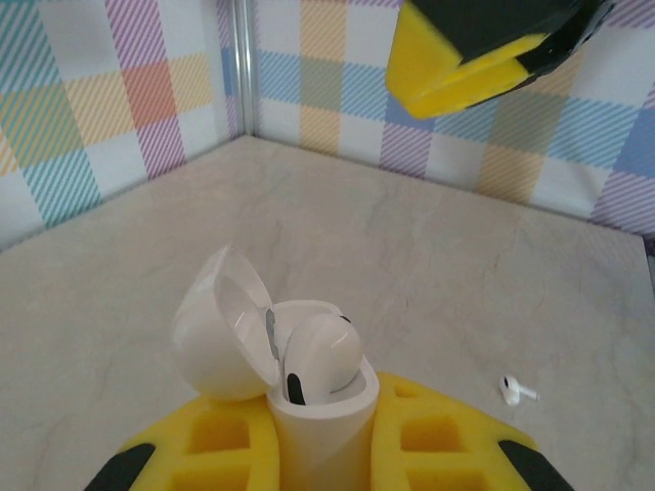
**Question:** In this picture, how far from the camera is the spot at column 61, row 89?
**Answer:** 513 millimetres

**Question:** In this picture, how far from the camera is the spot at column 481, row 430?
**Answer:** 62 millimetres

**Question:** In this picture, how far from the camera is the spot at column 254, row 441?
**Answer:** 62 millimetres

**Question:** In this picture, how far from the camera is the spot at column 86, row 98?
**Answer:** 545 millimetres

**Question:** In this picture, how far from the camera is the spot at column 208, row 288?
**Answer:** 67 millimetres

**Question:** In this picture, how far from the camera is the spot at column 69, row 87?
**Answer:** 520 millimetres

